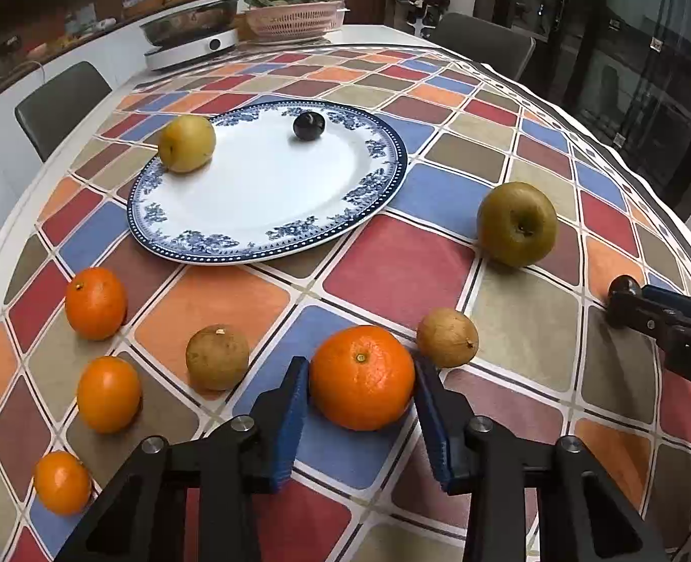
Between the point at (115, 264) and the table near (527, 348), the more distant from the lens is the point at (115, 264).
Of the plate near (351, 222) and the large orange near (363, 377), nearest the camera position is the large orange.
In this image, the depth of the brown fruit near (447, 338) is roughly 11.9 cm.
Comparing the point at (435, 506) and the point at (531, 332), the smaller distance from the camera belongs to the point at (435, 506).
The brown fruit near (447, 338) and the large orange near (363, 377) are 4.1 cm apart.
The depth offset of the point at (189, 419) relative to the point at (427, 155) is -12.4 cm.
